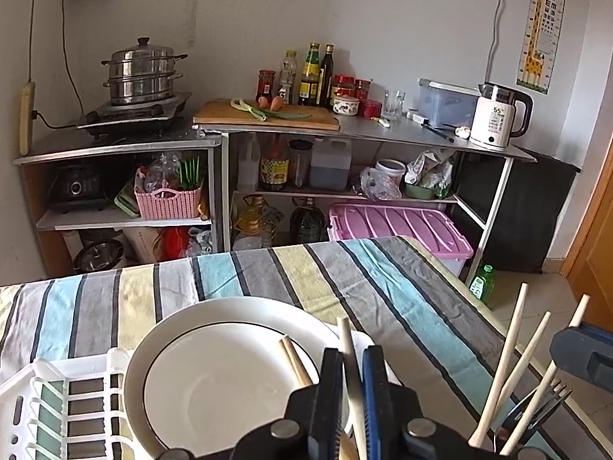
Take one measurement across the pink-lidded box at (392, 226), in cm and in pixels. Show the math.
True span: about 59.6 cm
Endpoints: (329, 209), (472, 249)
Apparent span = sqrt((472 - 329)^2 + (249 - 209)^2) = 148 px
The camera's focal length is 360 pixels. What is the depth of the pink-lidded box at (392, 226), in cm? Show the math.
Distance = focal length * true span / apparent span = 360 * 59.6 / 148 = 145.0 cm
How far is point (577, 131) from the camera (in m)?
1.567
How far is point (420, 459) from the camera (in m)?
0.072
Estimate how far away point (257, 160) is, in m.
1.307
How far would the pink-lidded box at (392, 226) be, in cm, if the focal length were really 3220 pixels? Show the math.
Distance = focal length * true span / apparent span = 3220 * 59.6 / 148 = 1296.7 cm
